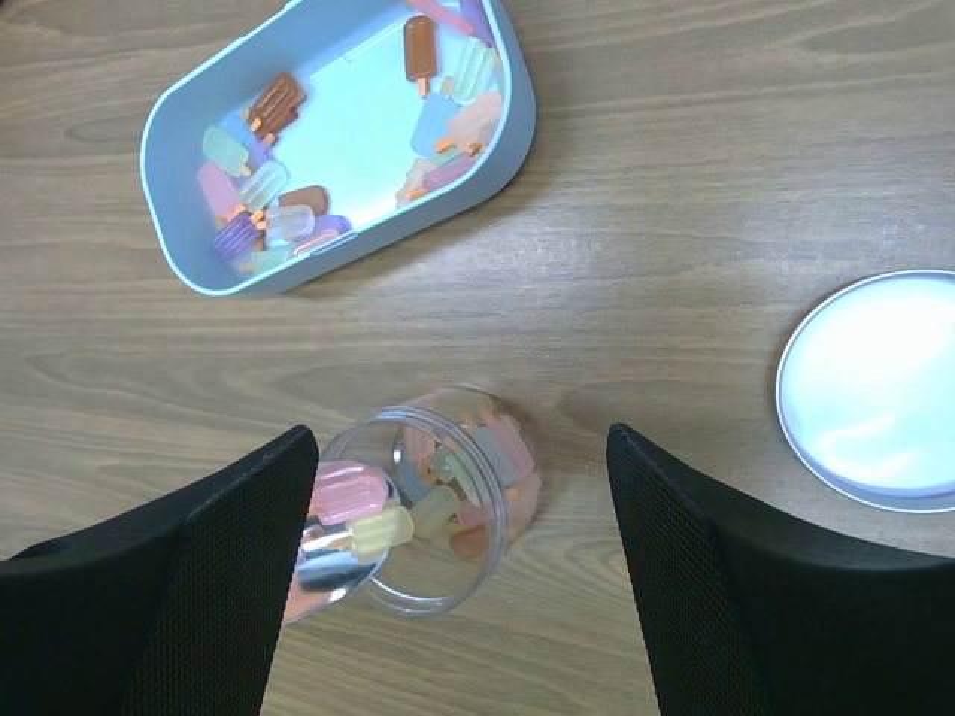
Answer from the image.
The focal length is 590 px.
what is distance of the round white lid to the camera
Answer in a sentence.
Seen from the camera, the round white lid lies at a depth of 213 mm.
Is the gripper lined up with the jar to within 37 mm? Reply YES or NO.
NO.
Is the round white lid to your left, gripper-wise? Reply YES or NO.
NO.
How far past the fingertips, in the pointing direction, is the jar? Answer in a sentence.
The forward offset of the jar from the gripper's fingertips along the gripper's pointing direction is 23 mm.
